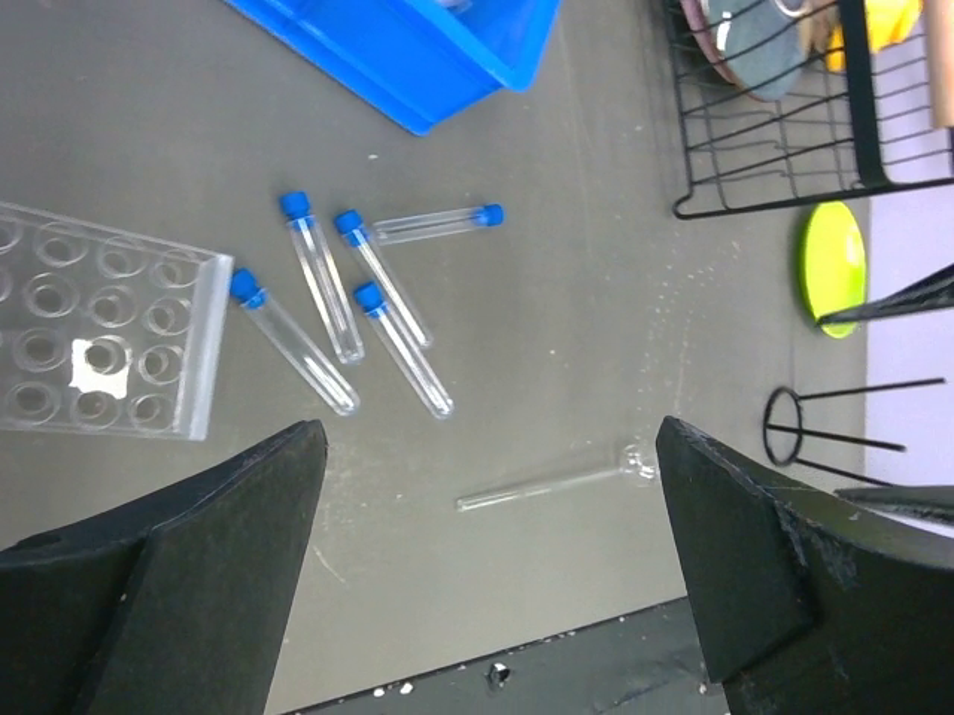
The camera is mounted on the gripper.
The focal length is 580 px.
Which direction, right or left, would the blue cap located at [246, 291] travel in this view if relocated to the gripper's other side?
Right
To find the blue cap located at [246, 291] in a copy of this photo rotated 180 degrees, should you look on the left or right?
Right
